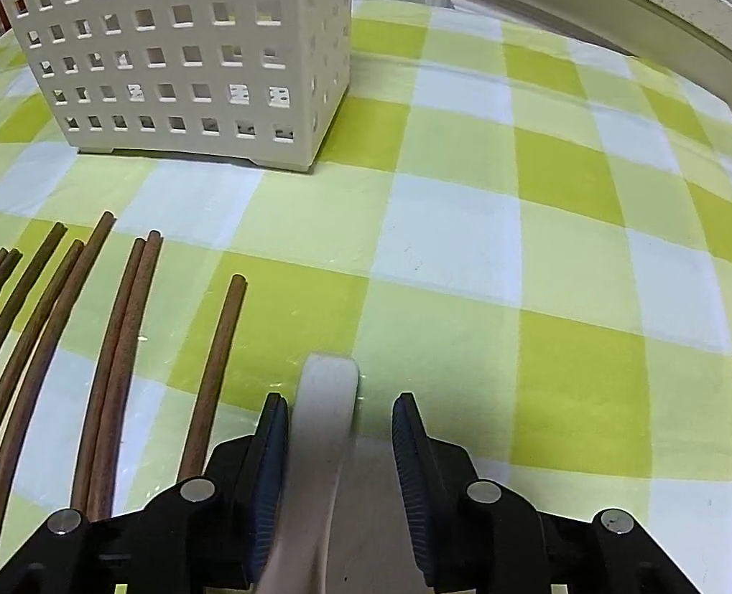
i need the depth for the slotted cream basket at (x=190, y=35)
13.2 centimeters

I want to know how far the slotted cream basket at (x=190, y=35) is from pixel (x=146, y=294).
9.9 centimeters

How much further away from here is pixel (x=394, y=19) than pixel (x=201, y=351)?
14.5 centimeters

Depth of pixel (x=146, y=294) from the viewer?
15.2 centimeters

So how far away from us is pixel (x=291, y=44) in this picture?
13.3 centimeters

Tell me the distance between the camera and pixel (x=85, y=361).
13.7 centimeters

